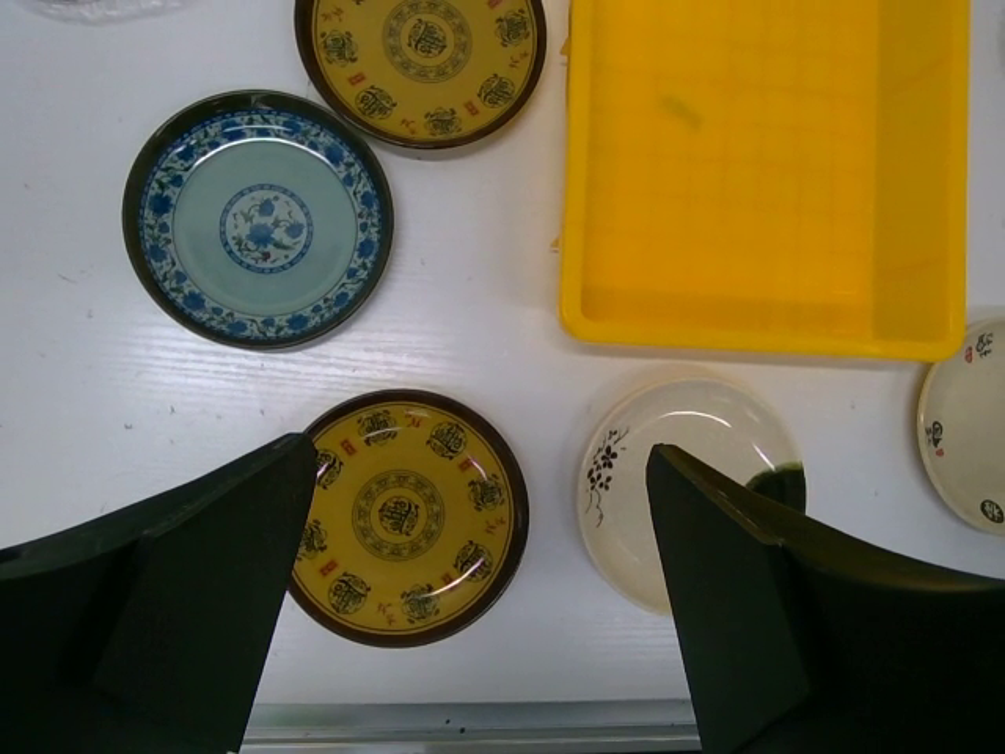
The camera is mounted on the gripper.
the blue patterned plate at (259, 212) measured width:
15.1 centimetres.
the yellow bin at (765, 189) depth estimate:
41.4 centimetres.
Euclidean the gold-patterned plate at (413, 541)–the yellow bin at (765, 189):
32.7 centimetres.
